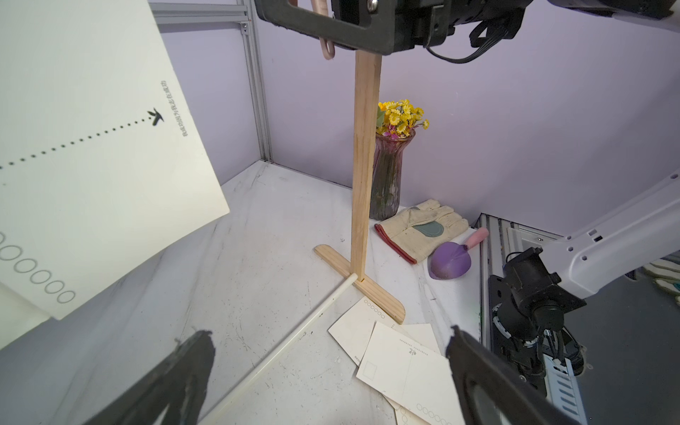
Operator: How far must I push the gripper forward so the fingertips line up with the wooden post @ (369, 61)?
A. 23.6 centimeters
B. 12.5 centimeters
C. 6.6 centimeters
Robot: A. 23.6 centimeters
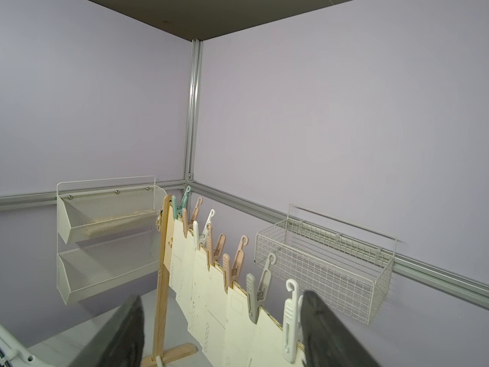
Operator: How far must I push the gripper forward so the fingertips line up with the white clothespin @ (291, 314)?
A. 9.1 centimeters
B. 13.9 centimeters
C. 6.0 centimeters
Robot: A. 9.1 centimeters
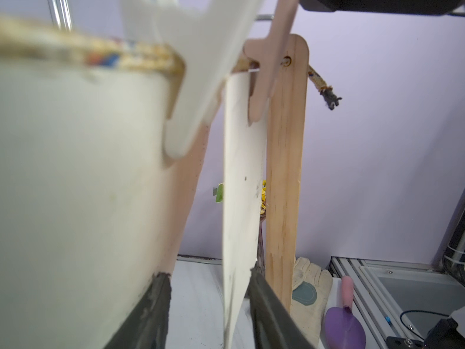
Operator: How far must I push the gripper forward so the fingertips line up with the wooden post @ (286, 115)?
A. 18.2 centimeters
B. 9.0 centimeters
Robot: B. 9.0 centimeters
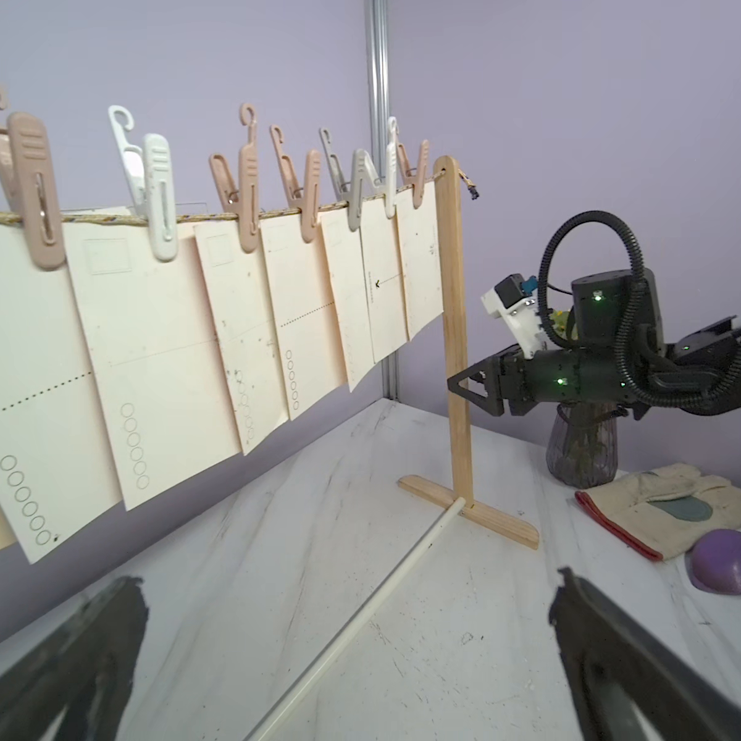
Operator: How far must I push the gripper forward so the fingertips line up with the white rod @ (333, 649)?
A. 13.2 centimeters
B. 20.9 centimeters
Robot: B. 20.9 centimeters
